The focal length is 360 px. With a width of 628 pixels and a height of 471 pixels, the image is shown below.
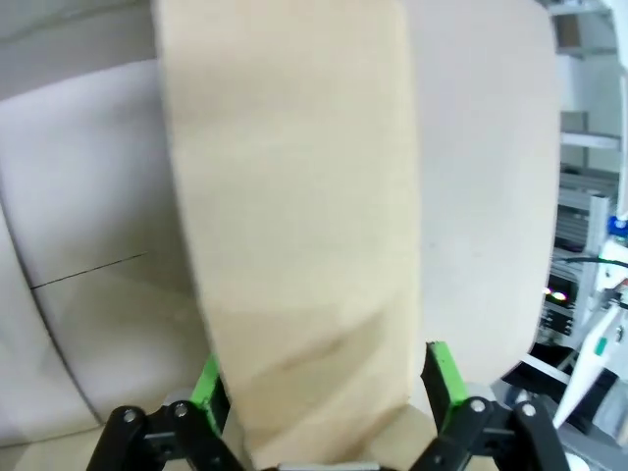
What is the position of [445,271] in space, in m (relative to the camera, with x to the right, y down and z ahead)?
(0.125, 0.022, 0.310)

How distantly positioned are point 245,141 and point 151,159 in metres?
0.12

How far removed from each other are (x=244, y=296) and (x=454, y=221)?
24.4 cm

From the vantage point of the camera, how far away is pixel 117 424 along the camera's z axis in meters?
0.08

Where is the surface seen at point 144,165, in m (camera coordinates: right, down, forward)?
(-0.098, -0.049, 0.195)

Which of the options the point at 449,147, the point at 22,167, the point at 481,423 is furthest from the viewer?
the point at 449,147

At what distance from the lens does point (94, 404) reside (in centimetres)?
21.4

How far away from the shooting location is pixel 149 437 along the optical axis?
0.09 meters

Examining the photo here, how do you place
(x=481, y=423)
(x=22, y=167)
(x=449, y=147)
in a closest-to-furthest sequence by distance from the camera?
1. (x=481, y=423)
2. (x=22, y=167)
3. (x=449, y=147)

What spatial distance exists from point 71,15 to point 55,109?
63 mm

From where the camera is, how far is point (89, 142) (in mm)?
179

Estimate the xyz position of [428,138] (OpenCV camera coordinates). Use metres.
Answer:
(0.096, -0.087, 0.268)

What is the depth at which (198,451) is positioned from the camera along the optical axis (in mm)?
79

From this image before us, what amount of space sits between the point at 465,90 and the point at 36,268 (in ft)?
1.16

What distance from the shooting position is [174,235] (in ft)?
0.69

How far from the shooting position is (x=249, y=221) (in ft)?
0.35

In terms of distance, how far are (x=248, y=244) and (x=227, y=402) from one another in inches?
2.29

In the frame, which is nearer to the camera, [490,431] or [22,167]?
[490,431]

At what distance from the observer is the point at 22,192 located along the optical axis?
167 mm

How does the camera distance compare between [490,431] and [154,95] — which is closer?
[490,431]

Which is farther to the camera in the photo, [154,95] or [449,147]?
[449,147]

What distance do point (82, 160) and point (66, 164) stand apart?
0.01m

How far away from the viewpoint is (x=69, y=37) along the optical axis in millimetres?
156
